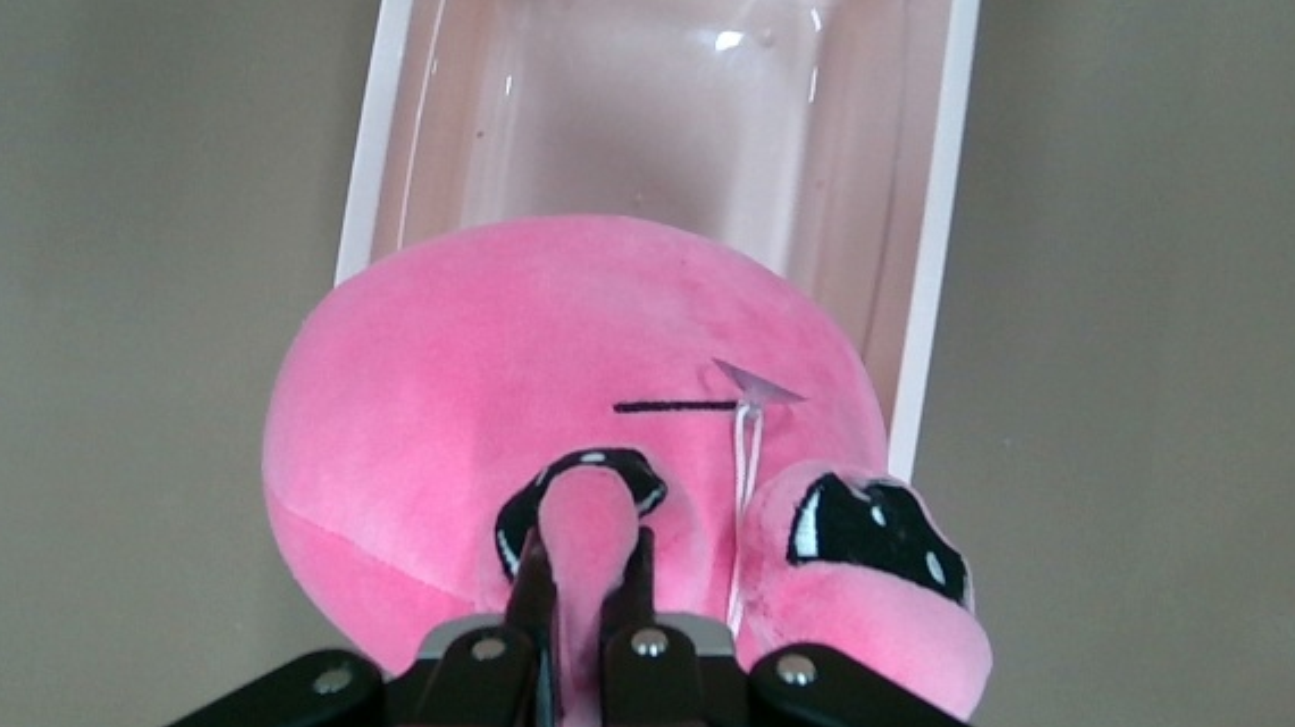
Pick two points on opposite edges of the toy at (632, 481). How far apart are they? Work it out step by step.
Actual size ≈ 14.2 cm
Opposite edges: (272, 529), (885, 448)
Size in the image = sqrt((885 - 272)^2 + (529 - 448)^2) = 618 px
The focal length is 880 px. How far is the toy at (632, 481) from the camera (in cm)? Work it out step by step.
Depth = focal length * actual size / size in the image = 880 * 14.2 / 618 = 20.2 cm
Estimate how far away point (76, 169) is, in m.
0.46
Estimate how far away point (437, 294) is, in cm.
21.9
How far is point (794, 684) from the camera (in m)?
0.11
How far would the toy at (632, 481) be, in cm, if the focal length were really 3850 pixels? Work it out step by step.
Depth = focal length * actual size / size in the image = 3850 * 14.2 / 618 = 88.5 cm
